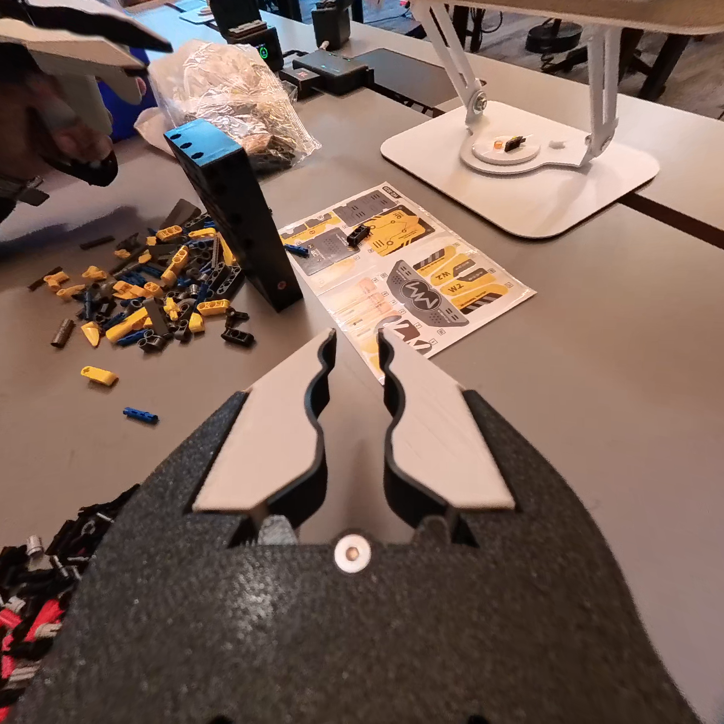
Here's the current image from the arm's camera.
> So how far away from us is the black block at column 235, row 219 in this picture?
0.167 m
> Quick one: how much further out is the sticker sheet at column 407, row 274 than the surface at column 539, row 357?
0.050 m
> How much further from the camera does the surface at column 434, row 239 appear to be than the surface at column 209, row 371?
0.046 m
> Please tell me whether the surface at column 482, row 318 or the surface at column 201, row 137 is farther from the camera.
The surface at column 482, row 318
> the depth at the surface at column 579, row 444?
0.158 m
